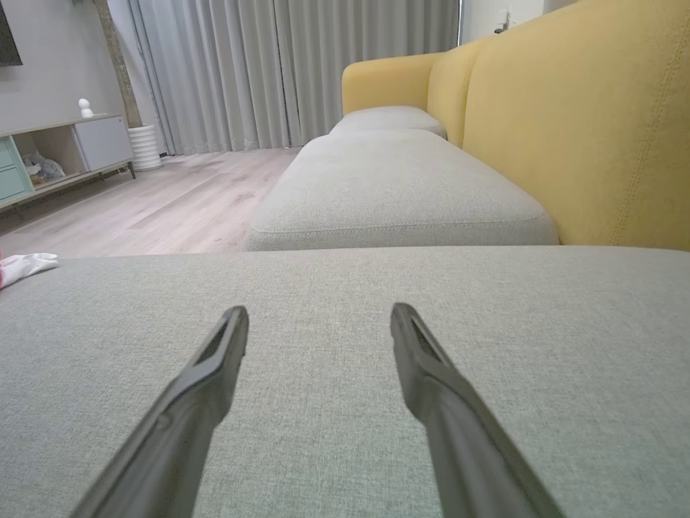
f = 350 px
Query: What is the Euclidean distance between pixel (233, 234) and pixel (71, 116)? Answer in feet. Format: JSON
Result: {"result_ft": 7.0}
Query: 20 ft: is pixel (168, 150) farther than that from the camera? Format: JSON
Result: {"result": false}
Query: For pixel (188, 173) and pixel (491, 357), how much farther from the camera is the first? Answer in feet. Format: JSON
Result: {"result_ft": 8.6}
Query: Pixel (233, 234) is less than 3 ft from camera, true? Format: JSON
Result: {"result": false}
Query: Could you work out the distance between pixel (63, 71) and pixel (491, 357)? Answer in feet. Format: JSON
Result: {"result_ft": 11.4}
